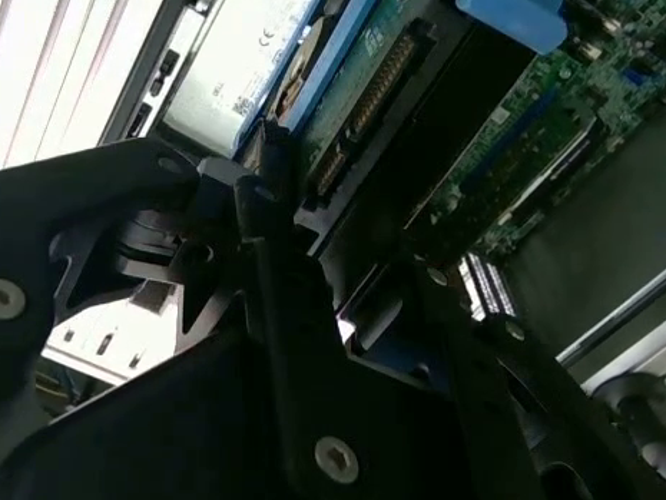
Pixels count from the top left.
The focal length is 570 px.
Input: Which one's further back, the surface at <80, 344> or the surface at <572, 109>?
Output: the surface at <80, 344>
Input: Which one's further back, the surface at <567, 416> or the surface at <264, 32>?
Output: the surface at <264, 32>
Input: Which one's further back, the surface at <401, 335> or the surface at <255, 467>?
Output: the surface at <401, 335>
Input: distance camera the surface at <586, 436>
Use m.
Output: 0.102 m
